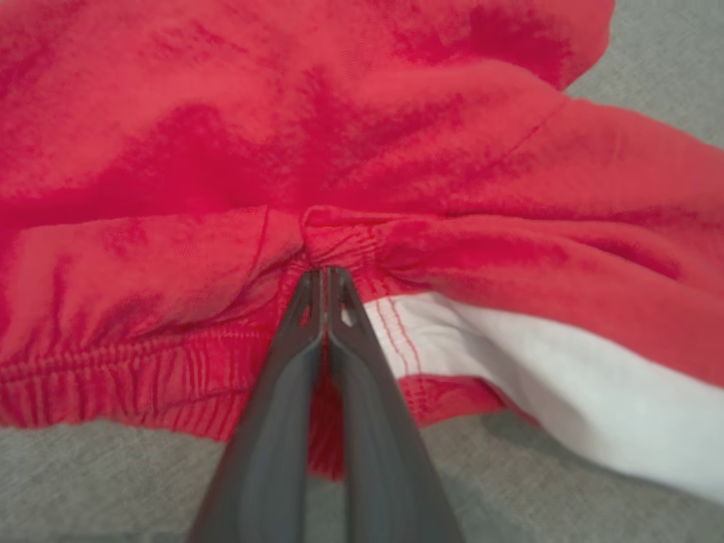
How far is the surface at x=688, y=36 away from the surface at x=699, y=74? A rough figure will do. -> 2 cm
How far is the surface at x=104, y=498 from me, looking through this camera? A rough figure will do. -> 8 cm
I'm wondering how far the surface at x=104, y=498 is from the surface at x=710, y=50. A rough figure will do. -> 26 cm
Depth reading at the surface at x=68, y=504? A rough figure will do. -> 8 cm
